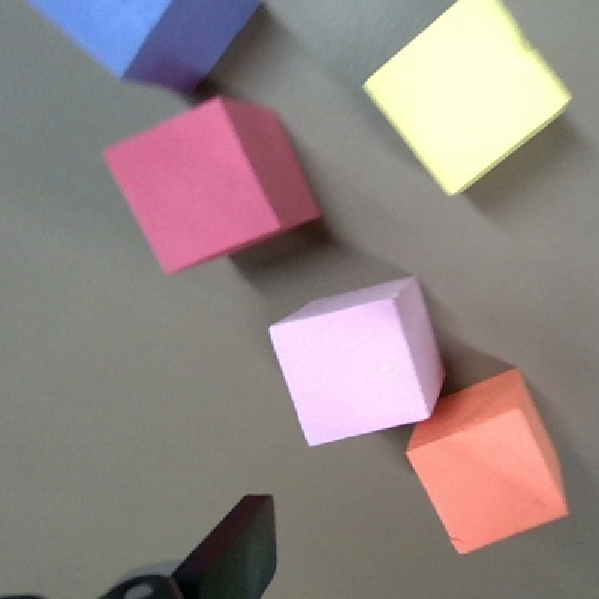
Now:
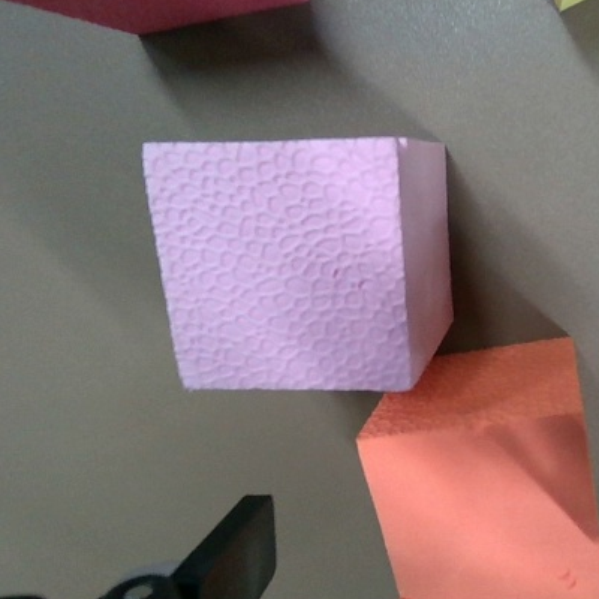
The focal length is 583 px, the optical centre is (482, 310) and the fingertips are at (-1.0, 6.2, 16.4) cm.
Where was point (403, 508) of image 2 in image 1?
[441, 484]
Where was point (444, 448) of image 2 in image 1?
[454, 445]
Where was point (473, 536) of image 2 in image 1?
[482, 491]
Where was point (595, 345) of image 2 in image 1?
[531, 368]
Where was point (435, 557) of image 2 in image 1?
[464, 508]
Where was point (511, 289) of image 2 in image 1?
[474, 349]
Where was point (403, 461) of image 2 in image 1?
[434, 458]
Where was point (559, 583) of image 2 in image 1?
[535, 506]
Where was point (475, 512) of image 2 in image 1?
[480, 477]
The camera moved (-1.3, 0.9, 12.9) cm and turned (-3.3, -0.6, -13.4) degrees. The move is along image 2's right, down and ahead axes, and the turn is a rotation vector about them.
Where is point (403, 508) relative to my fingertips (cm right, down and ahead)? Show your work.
Same point in image 1: (441, 484)
Lens distortion: small
With the camera's turn undone = (441, 484) rotated by (3.3, 0.6, 13.4) degrees = (413, 435)
Disparity in y = 435 - 508 = -73 px
Pixels from centre = 435 - 310 = 125 px
Depth = (focal length * move down - pixels from centre * move ahead) / disparity = (583 * 0.9 - 125 * 12.9) / (-73) = (524.7 - 1612.5) / (-73) = -1087.8 / (-73) = 14.9 cm
Right of the camera = (x - centre x) * depth / focal length = (403 - 482) * 14.9 / 583 = -2.0 cm
Down from the camera = (y - centre y) * depth / focal length = (508 - 310) * 14.9 / 583 = 5.1 cm
From the fingertips = (right, down, depth) - fingertips = (-2.0, 5.1, 14.9) - (-1.0, 6.2, 16.4) = (-1.0, -1.1, -1.5) cm
Between the fingers? maybe
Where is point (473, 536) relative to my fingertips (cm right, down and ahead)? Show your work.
Same point in image 1: (482, 491)
Lens distortion: small
With the camera's turn undone = (482, 491) rotated by (3.3, 0.6, 13.4) degrees = (451, 451)
Disparity in y = 451 - 536 = -85 px
Pixels from centre = 451 - 310 = 141 px
Depth = (focal length * move down - pixels from centre * move ahead) / disparity = (583 * 0.9 - 141 * 12.9) / (-85) = (524.7 - 1818.9) / (-85) = -1294.2 / (-85) = 15.2 cm
Right of the camera = (x - centre x) * depth / focal length = (473 - 482) * 15.2 / 583 = -0.2 cm
Down from the camera = (y - centre y) * depth / focal length = (536 - 310) * 15.2 / 583 = 5.9 cm
From the fingertips = (right, down, depth) - fingertips = (-0.2, 5.9, 15.2) - (-1.0, 6.2, 16.4) = (0.8, -0.3, -1.2) cm
Between the fingers? yes
